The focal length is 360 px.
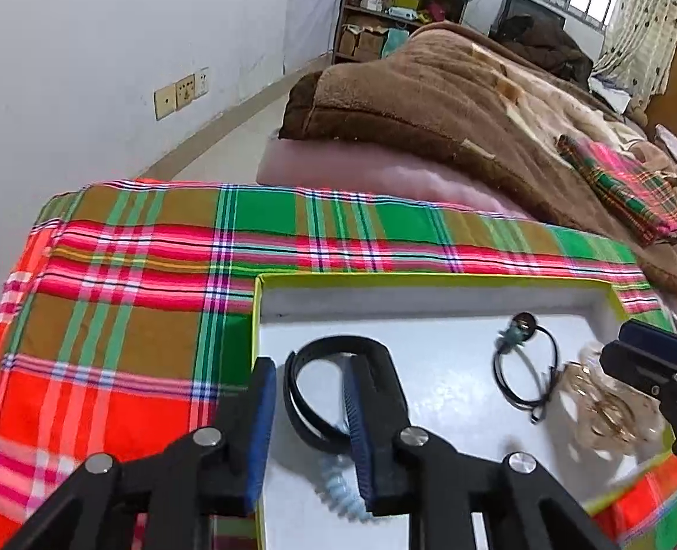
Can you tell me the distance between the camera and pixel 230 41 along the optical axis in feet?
3.289

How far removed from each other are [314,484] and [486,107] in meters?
0.547

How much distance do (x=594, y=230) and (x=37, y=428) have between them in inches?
24.69

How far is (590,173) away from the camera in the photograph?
546 millimetres

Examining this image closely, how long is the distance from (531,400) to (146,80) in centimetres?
101.0

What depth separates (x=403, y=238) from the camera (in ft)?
0.868

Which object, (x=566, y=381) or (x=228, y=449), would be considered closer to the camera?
(x=228, y=449)

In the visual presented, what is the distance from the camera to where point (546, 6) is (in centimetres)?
155.2

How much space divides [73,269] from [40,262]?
0.031 meters

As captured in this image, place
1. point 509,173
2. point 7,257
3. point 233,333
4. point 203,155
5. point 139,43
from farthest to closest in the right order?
point 203,155 → point 139,43 → point 7,257 → point 509,173 → point 233,333

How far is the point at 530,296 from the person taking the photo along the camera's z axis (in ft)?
0.752

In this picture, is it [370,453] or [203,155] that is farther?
[203,155]

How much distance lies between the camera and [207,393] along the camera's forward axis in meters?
0.164

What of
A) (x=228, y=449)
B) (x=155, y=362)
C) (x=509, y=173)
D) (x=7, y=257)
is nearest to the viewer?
(x=228, y=449)

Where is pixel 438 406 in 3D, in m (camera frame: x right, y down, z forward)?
(0.055, 0.071, 0.183)

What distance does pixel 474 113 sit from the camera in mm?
426

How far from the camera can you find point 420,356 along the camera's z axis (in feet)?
0.660

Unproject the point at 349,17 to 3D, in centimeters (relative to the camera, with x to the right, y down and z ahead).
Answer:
(9.9, -155.7, 179.0)

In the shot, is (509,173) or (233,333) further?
(509,173)

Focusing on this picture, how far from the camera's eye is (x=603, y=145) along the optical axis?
683mm

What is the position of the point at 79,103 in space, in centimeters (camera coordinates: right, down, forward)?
(-55.7, -38.1, 57.5)

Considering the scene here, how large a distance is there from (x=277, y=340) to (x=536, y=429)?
6.45 inches

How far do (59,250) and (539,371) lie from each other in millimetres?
332
